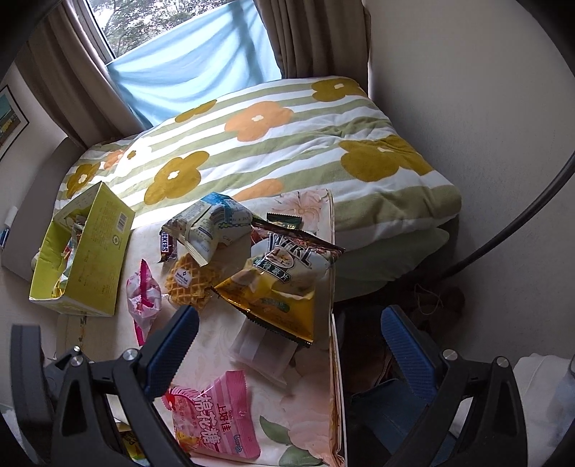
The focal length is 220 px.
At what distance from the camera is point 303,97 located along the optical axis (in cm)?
80.7

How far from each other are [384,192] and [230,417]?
1.636ft

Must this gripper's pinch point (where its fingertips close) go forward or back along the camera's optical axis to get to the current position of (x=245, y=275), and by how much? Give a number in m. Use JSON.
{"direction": "forward", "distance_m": 0.077}

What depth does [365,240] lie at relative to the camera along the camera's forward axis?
1.555ft

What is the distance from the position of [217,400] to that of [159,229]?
12.72 inches

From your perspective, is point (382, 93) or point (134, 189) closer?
point (134, 189)

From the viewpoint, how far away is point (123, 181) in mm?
834

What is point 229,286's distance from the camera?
0.710 feet

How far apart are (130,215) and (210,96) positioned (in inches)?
47.81

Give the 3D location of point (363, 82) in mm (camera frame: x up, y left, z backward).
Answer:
(913, -423, -937)

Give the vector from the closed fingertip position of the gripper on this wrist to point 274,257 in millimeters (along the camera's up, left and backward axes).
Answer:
(25, 13, -77)

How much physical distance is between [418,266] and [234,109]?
985mm

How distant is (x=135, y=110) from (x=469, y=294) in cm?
208.9

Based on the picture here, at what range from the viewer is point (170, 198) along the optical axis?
2.218 ft

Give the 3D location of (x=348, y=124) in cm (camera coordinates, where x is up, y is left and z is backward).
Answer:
(41.3, -20.6, -65.9)

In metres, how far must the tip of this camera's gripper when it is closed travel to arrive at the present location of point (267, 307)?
0.077

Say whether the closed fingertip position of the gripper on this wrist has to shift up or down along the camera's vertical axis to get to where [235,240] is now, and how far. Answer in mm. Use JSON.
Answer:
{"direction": "up", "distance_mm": 43}

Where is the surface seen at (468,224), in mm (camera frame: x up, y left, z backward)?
(61, -537, -492)

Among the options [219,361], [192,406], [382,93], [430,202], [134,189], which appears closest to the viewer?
[192,406]

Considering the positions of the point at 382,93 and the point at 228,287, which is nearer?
the point at 228,287

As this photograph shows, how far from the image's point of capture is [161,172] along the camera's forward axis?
0.764m

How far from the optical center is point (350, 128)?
2.119 ft

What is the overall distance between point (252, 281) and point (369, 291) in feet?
1.659

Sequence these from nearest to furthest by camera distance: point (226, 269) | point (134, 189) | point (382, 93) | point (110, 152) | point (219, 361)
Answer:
1. point (219, 361)
2. point (226, 269)
3. point (134, 189)
4. point (382, 93)
5. point (110, 152)

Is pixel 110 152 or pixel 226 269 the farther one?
pixel 110 152

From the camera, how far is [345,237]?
0.473 meters

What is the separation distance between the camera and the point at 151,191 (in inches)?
28.32
